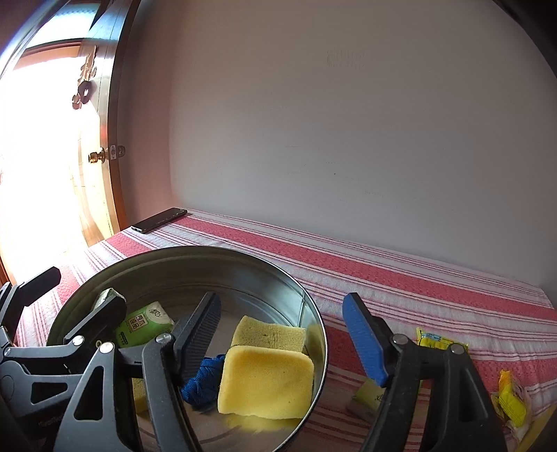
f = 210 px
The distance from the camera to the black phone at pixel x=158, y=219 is 49 centimetres.
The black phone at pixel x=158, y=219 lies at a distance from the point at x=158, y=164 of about 27 centimetres.
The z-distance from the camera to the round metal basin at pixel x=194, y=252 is 26 centimetres.
